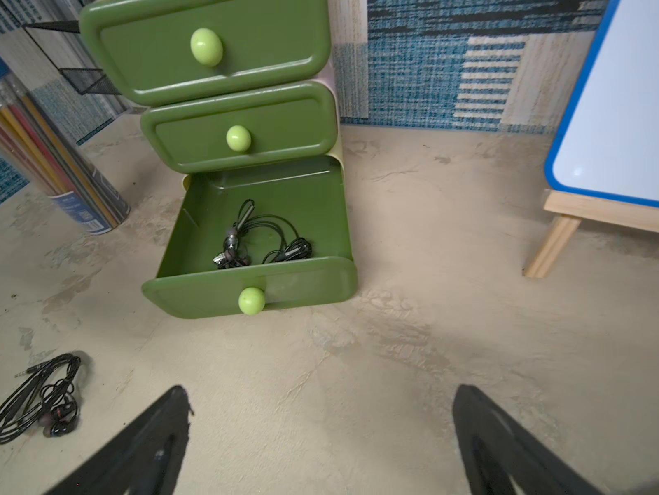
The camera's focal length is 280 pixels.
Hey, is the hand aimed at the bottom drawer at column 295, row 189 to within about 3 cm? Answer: No.
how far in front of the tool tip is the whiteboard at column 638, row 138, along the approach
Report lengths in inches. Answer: 5.5 in.
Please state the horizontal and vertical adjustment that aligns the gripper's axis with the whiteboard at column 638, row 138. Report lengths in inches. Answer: Right by 8.5 in, up by 2.5 in.
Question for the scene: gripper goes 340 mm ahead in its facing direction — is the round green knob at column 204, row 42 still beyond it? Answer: No.
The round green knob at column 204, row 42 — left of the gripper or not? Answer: Yes.
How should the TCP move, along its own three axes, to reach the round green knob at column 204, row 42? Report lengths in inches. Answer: Left by 3.8 in, up by 4.9 in, forward by 7.9 in.
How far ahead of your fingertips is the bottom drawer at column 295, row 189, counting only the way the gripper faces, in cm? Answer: 32.9 cm.
